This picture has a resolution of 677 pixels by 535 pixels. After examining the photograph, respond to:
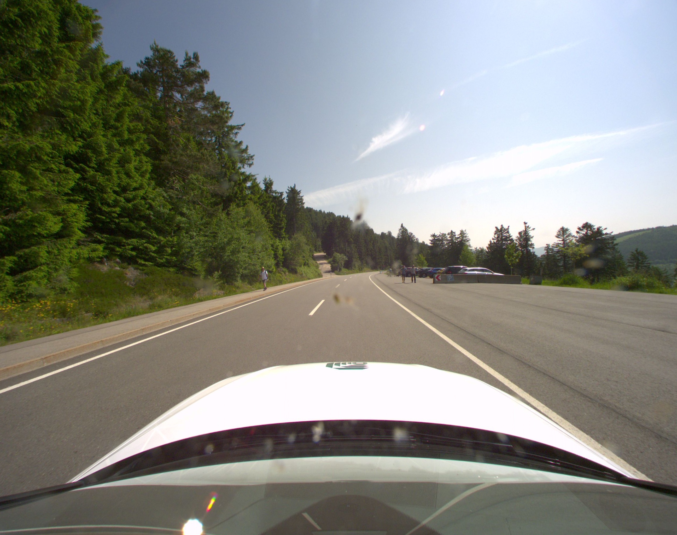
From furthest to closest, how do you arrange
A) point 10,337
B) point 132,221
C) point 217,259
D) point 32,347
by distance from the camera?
point 217,259 > point 132,221 > point 10,337 > point 32,347

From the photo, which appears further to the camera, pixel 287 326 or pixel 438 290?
pixel 438 290

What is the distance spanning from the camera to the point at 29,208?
780cm

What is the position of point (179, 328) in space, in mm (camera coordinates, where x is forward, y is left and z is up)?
(6935, 4486, -1679)

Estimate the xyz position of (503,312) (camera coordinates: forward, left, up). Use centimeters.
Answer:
(820, -519, -149)

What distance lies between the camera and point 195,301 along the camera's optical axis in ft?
40.9

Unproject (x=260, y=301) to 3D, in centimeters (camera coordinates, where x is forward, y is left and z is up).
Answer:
(1254, 410, -171)

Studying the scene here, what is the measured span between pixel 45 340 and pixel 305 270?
127 feet

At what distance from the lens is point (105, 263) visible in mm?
12449

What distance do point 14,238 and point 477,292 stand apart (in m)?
19.3

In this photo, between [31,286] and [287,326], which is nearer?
[287,326]

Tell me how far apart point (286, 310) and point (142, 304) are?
22.2 feet

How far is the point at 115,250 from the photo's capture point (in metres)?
12.9

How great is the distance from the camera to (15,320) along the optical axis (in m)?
7.07

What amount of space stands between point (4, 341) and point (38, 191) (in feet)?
16.5

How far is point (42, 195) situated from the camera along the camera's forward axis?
8.08 metres

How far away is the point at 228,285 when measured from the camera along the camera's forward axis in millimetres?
18290

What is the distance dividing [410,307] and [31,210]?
14267 millimetres

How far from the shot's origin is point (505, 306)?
9513 millimetres

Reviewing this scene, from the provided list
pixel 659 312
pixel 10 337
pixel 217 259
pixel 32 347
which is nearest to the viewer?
pixel 32 347

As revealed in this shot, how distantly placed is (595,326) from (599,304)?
457 centimetres

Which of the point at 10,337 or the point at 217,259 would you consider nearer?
the point at 10,337

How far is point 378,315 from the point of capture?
26.4ft
